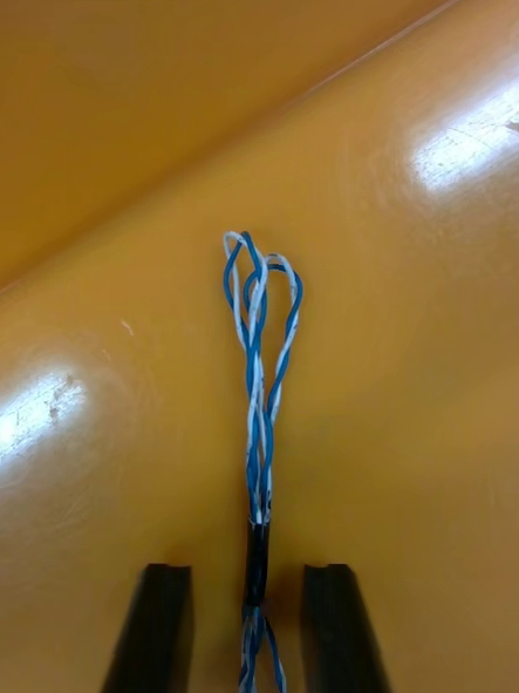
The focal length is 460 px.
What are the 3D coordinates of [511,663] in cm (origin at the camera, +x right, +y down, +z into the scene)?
(5.7, 7.1, 10.3)

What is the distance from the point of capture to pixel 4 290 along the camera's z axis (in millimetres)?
99

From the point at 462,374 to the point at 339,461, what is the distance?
32 mm

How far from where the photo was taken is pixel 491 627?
10.3 cm

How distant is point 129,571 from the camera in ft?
0.335

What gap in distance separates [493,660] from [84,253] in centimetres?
12.8

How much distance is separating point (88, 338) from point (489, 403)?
0.288ft

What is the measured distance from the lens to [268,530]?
0.327ft

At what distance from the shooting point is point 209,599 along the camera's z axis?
10.2 centimetres

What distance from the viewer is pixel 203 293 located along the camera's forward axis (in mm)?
99

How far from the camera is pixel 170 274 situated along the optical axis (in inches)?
3.89

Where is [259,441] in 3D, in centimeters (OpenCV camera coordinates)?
(0.0, 2.0, 9.9)

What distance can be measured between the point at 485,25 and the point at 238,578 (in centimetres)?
12.9

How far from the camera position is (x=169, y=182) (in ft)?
0.320

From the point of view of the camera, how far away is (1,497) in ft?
0.331

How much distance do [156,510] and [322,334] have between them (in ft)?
0.174

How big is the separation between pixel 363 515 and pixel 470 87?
0.093 m

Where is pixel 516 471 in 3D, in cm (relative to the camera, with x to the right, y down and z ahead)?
(5.6, 2.7, 10.1)
